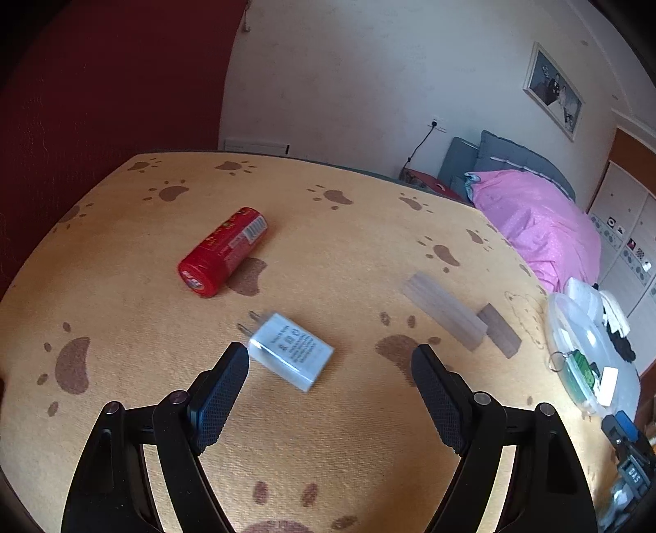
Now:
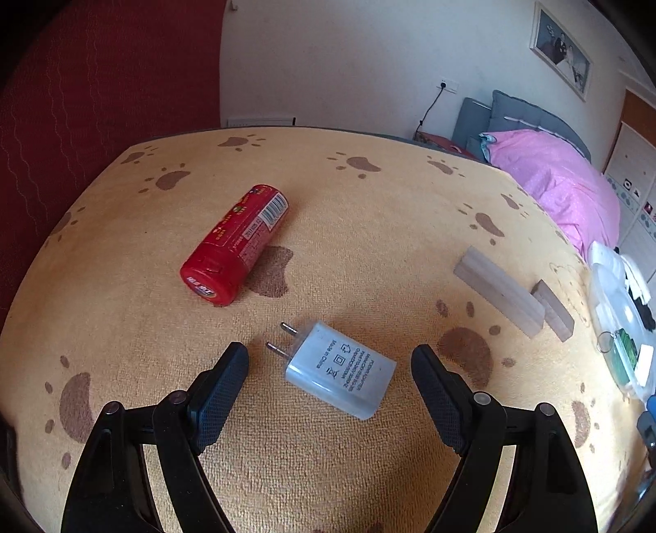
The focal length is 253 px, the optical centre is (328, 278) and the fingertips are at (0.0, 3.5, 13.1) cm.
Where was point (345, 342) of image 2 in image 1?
[295, 328]
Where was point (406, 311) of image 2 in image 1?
[352, 317]
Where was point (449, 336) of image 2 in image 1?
[388, 341]
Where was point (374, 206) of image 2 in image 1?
[340, 233]
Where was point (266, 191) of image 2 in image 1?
[250, 213]
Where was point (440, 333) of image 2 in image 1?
[380, 337]
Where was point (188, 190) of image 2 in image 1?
[186, 204]
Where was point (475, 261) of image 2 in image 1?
[422, 284]
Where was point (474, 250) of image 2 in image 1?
[424, 275]
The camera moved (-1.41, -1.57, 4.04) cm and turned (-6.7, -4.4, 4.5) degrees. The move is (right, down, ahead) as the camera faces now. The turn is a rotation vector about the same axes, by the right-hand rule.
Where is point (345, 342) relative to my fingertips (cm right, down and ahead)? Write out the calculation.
In image 1: (295, 328)
Lens distortion: small
With the camera's turn undone = (295, 328) rotated by (6.7, 4.4, -4.5) degrees = (318, 299)
Shift in y = 299 - 342 = -43 px
Pixels from centre = 299 - 278 = 21 px
Depth = (focal length × move down - pixels from centre × move ahead) / shift = (253 × (-1.57) - 21 × 4.04) / (-43) = (-397.21 - 84.84) / (-43) = -482.05 / (-43) = 11.2 cm
Right of the camera = (x - centre x) × depth / focal length = (345 - 328) × 11.2 / 253 = 0.8 cm
Down from the camera = (y - centre y) × depth / focal length = (342 - 278) × 11.2 / 253 = 2.8 cm
Offset = (right, down, depth) - fingertips = (0.8, 2.8, 11.2) - (0.0, 3.5, 13.1) = (0.8, -0.7, -1.9) cm
Would the fingertips close on that exact spot? maybe
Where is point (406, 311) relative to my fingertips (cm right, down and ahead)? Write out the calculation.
In image 1: (352, 317)
Lens distortion: small
With the camera's turn undone = (352, 317) rotated by (6.7, 4.4, -4.5) degrees = (373, 285)
Shift in x = 373 - 406 = -33 px
Pixels from centre = 373 - 328 = 45 px
Depth = (focal length × move right - pixels from centre × move ahead) / shift = (253 × (-1.41) - 45 × 4.04) / (-33) = (-356.73 - 181.8) / (-33) = -538.53 / (-33) = 16.3 cm
Right of the camera ≈ 5.2 cm
Down from the camera ≈ 2.2 cm
Offset = (right, down, depth) - fingertips = (5.2, 2.2, 16.3) - (0.0, 3.5, 13.1) = (5.2, -1.3, 3.2) cm
Would the fingertips close on that exact spot? no
